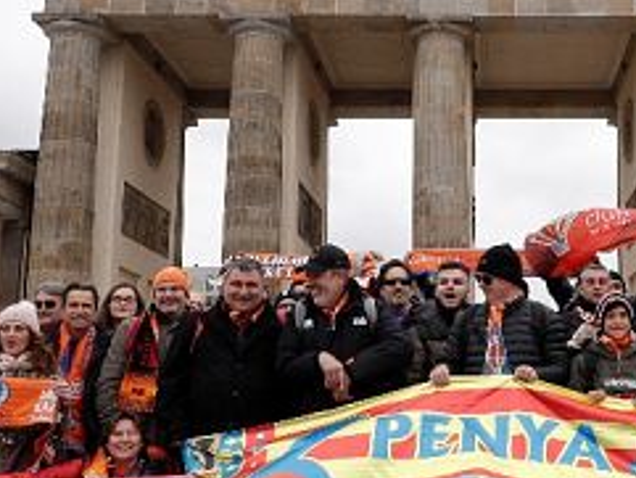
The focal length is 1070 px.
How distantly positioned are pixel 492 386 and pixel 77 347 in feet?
9.54

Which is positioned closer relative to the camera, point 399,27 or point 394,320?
point 394,320

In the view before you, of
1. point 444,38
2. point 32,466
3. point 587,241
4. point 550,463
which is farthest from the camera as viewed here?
point 444,38

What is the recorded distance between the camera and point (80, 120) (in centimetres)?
3005

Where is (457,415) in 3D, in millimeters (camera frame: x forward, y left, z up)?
(6650, -871, -1080)

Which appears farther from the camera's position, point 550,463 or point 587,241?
point 587,241

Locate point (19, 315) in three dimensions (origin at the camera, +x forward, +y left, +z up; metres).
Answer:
(7.82, 1.93, -0.48)

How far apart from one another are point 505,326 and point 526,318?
16 cm

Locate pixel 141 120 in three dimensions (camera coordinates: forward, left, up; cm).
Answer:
(3411, 520, 370)

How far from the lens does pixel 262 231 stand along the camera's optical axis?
2836 centimetres

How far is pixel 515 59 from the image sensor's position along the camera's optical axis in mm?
33482

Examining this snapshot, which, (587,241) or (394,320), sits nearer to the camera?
(394,320)

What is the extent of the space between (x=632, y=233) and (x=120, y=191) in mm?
22273

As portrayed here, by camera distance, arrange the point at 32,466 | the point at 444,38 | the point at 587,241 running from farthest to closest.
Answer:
the point at 444,38, the point at 587,241, the point at 32,466

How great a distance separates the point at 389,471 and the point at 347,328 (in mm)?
1249

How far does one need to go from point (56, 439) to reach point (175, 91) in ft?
99.8

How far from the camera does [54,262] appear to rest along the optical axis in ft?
96.5

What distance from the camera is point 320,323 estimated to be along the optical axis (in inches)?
305

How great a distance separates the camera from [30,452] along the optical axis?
299 inches

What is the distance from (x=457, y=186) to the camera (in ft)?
92.6

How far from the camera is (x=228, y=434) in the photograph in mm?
7034

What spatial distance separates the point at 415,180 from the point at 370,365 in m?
21.8

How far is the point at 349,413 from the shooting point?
686 cm
